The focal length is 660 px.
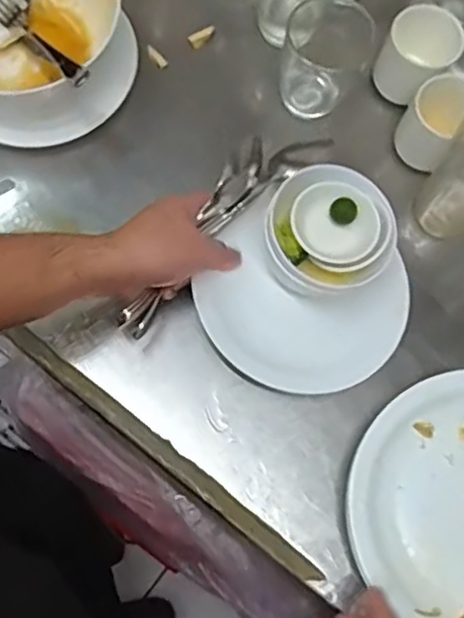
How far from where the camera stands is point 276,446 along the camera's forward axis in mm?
568

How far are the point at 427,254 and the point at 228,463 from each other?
34.5cm

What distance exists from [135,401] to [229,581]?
36.4cm

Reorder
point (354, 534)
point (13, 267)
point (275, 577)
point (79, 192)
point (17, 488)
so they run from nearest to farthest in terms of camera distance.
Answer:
point (13, 267) < point (354, 534) < point (79, 192) < point (275, 577) < point (17, 488)

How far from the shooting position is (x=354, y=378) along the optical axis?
577 mm

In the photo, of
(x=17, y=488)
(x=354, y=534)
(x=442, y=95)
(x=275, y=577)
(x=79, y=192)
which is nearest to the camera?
(x=354, y=534)

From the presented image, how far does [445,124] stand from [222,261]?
241 mm

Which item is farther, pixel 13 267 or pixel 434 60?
pixel 434 60

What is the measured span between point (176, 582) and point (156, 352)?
91.6 centimetres

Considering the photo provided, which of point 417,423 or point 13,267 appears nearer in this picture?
point 13,267

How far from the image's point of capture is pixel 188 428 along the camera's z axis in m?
0.563

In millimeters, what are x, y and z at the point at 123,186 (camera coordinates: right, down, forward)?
(-118, -131, 705)

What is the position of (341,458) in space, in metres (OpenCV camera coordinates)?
(0.091, 0.128, 0.571)

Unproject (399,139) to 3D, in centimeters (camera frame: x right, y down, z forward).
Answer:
(15.6, -16.0, 64.5)

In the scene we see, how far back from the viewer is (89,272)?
47.4 centimetres

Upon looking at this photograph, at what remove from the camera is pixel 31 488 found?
97.9cm

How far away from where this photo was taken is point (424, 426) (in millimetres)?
569

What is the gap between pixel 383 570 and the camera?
0.531 meters

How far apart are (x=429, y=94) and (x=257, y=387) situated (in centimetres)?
30.0

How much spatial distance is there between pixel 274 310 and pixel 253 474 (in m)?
0.141

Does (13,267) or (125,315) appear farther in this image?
(125,315)

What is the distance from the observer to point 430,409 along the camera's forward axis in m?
0.570

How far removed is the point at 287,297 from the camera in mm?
584
